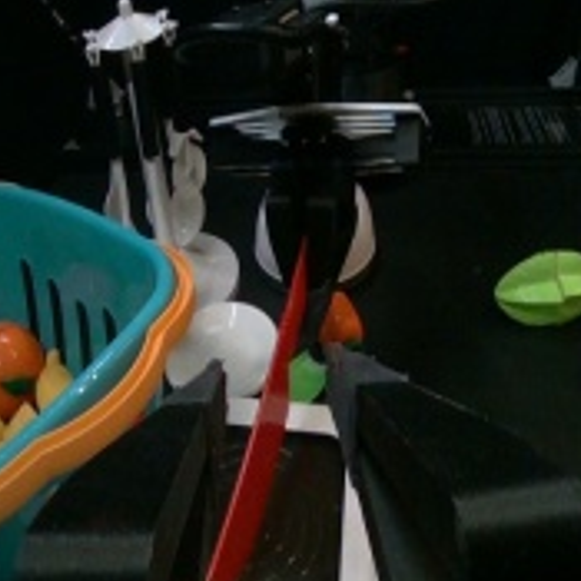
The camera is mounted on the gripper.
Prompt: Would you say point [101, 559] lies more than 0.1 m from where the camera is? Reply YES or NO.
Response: NO

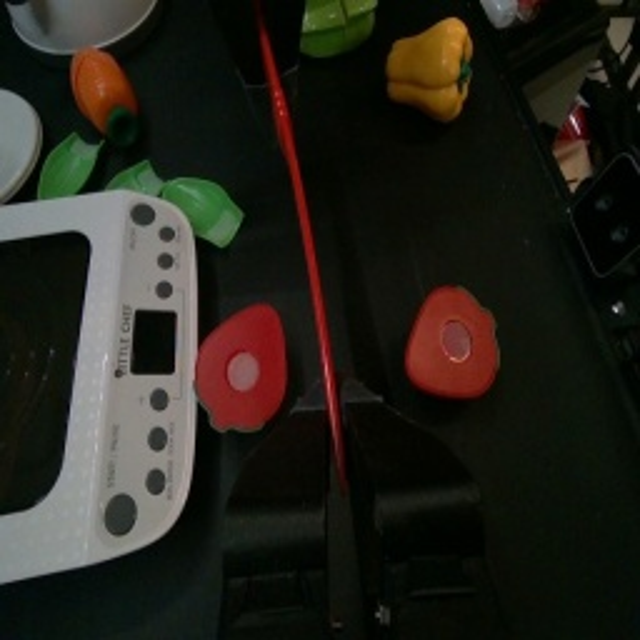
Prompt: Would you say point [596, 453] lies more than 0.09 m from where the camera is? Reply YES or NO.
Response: YES

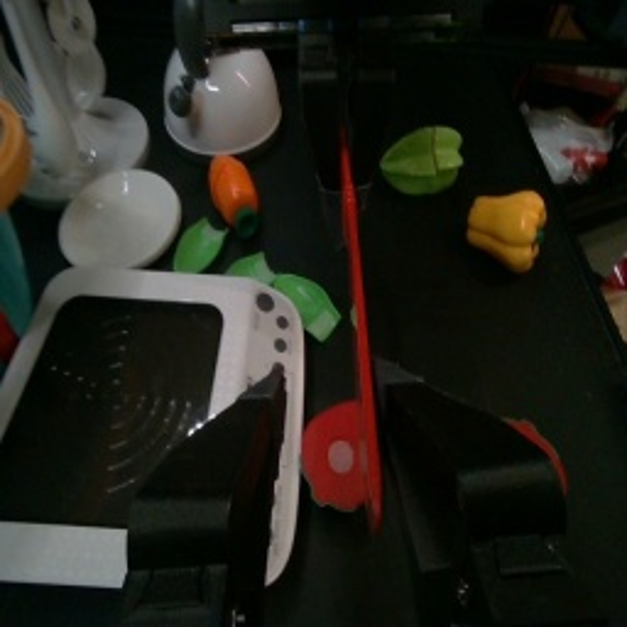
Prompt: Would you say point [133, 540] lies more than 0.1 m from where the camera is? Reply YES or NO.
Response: NO

